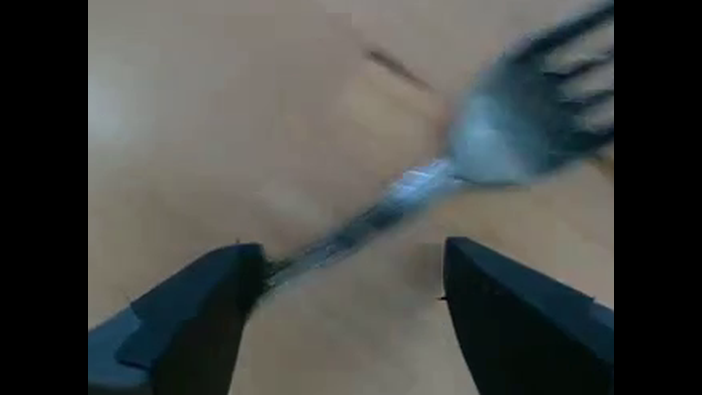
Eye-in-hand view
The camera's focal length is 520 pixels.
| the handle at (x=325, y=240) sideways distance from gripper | 0.5 cm to the left. |
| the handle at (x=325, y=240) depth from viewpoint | 11.0 cm. |
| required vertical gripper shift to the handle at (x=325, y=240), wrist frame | 0.4 cm up. |
